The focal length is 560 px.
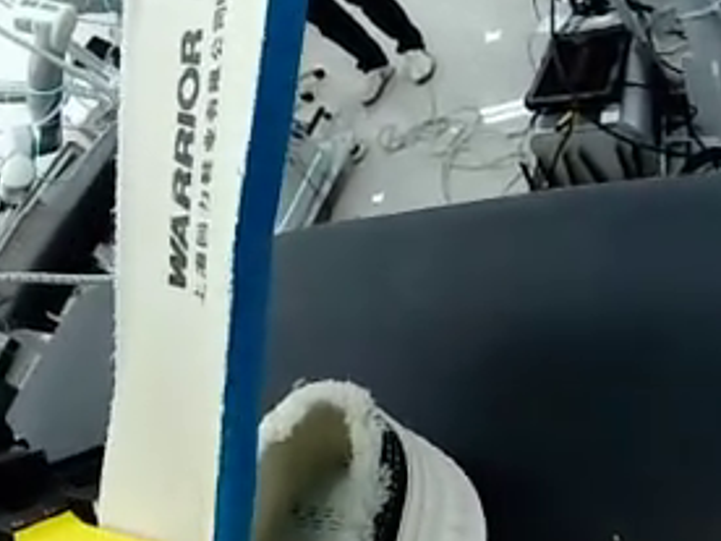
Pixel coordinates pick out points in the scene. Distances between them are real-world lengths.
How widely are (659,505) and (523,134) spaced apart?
1624 millimetres

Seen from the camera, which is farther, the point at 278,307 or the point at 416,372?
the point at 278,307

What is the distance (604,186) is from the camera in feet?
0.656

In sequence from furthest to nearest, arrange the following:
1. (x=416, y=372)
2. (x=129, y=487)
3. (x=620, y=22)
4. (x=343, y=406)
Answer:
(x=620, y=22) → (x=416, y=372) → (x=343, y=406) → (x=129, y=487)

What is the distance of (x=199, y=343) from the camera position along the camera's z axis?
3.94 inches

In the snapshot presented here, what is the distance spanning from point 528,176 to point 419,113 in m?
1.097

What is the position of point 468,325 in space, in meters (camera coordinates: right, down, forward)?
(0.040, 0.019, 0.200)

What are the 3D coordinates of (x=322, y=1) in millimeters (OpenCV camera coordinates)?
(-93, -1147, 2156)

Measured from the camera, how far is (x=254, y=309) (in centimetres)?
8.8

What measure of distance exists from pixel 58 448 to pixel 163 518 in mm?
324

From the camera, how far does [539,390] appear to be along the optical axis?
165 millimetres

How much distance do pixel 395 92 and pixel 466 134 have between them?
2.101 ft

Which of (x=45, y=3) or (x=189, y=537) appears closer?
(x=189, y=537)

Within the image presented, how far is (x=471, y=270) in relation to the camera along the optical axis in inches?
8.55

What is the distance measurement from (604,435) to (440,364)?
0.070 m

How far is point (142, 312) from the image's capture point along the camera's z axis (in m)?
0.114

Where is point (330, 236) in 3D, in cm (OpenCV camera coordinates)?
(-1.6, -1.8, 30.1)

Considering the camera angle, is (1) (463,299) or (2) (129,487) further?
(1) (463,299)

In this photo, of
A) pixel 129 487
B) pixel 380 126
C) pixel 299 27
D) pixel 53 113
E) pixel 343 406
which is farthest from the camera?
pixel 380 126

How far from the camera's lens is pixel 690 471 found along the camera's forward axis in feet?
0.393

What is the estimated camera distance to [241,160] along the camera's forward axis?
0.090m

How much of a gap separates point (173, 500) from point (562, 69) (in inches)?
42.66

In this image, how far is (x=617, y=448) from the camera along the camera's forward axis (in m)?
0.138
